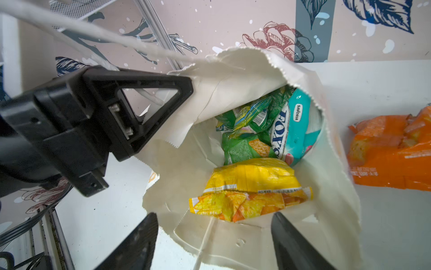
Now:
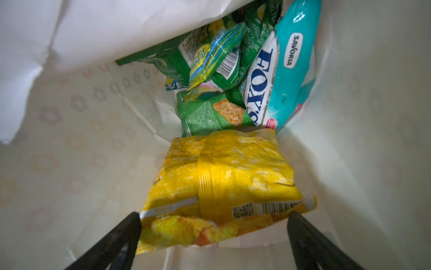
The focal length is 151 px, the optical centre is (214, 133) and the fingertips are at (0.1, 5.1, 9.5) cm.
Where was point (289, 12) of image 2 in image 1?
[294, 93]
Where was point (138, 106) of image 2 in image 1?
[198, 139]
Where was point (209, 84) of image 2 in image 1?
[247, 128]
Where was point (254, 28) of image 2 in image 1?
[278, 98]
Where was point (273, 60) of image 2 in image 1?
[287, 117]
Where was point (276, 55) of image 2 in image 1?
[288, 114]
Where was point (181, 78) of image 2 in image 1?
[229, 123]
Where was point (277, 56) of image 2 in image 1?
[289, 114]
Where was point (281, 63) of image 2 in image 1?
[291, 118]
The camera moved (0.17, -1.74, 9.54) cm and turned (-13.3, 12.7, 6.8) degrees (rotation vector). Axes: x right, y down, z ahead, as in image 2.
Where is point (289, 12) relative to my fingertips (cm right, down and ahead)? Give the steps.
Same point in image 1: (294, 93)
Lens distortion: small
Corrected for the turn = (294, 93) rotated by (13.3, -12.7, -6.8) degrees = (253, 50)
Shift in y = 50 - 12 = 38 px
Pixels from centre = 50 - 133 = -83 px
Depth = (focal length · move down - pixels from centre · move ahead) / shift = (151 · (-1.74) - (-83) · 9.54) / 38 = (-262.74 - (-791.82)) / 38 = 529.08 / 38 = 13.9 cm
Right of the camera ≈ 6.9 cm
Down from the camera ≈ -10.4 cm
From the fingertips = (right, down, depth) - fingertips = (6.9, -10.4, 13.9) - (0.1, 5.1, 9.5) = (6.8, -15.5, 4.4) cm
If I closed now, would that point be between the fingertips? no
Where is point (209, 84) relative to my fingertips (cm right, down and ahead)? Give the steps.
Same point in image 1: (247, 128)
Lens distortion: small
Corrected for the turn = (247, 128) rotated by (13.3, -12.7, -6.8) degrees = (211, 90)
Shift in y = 90 - 84 = 6 px, too small to triangulate
Depth by eye ≈ 18.8 cm
Right of the camera ≈ -0.5 cm
Down from the camera ≈ -5.7 cm
From the fingertips = (right, down, depth) - fingertips = (-0.5, -5.7, 18.8) - (0.1, 5.1, 9.5) = (-0.6, -10.8, 9.3) cm
If I closed now, would that point be between the fingertips? no
